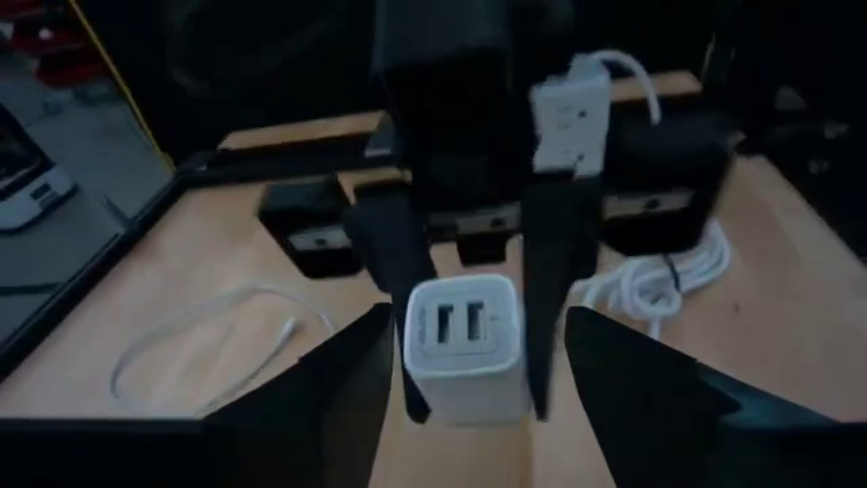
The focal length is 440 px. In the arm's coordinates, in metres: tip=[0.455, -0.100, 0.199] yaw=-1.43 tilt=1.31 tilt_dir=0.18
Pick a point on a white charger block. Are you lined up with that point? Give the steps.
White charger block: pixel (465, 361)
Spot straight below the gripper: (481, 355)
Gap right in the image ≈ -0.005 m
Gap up in the image ≈ 0.000 m
Image right, in the arm's axes = (cos(yaw), sin(yaw)) = (cos(-1.43), sin(-1.43)) = (0.140, -0.990)
Image up, in the arm's axes = (-sin(yaw), cos(yaw)) = (0.990, 0.140)
Move = gap right × image right + gap up × image up = -0.005 × (0.140, -0.990) + 0.000 × (0.990, 0.140) = (-0.001, 0.005) m
New position = tip + move = (0.455, -0.100) + (-0.001, 0.005) = (0.454, -0.095) m
Distance to move = √((-0.001)² + 0.005²) = 0.005 m
Lined up (within 0.02 m)? 0.005 < 0.02, so yes
